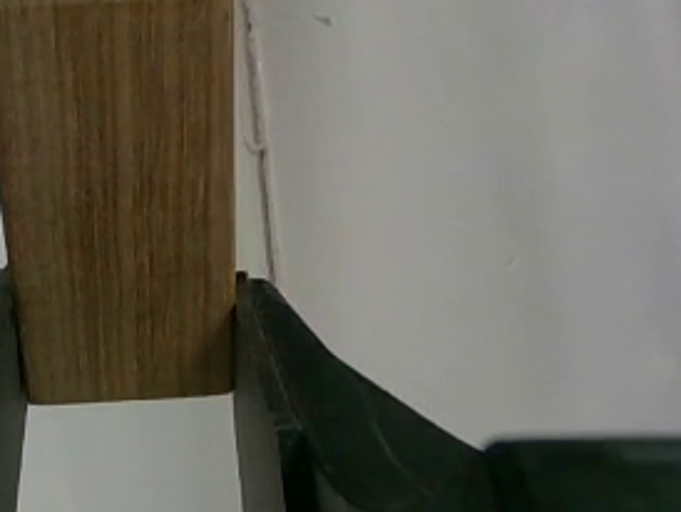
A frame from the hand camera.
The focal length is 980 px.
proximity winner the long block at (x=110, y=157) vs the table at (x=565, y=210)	long block
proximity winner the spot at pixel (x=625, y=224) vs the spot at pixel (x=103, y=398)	spot at pixel (x=103, y=398)
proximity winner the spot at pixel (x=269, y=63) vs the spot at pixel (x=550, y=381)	spot at pixel (x=269, y=63)
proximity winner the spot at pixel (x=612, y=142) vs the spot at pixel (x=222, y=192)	spot at pixel (x=222, y=192)
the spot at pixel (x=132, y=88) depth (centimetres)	11.3
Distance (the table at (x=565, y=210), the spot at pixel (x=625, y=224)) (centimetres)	5.7
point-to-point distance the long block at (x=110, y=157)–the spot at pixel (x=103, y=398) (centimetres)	3.9
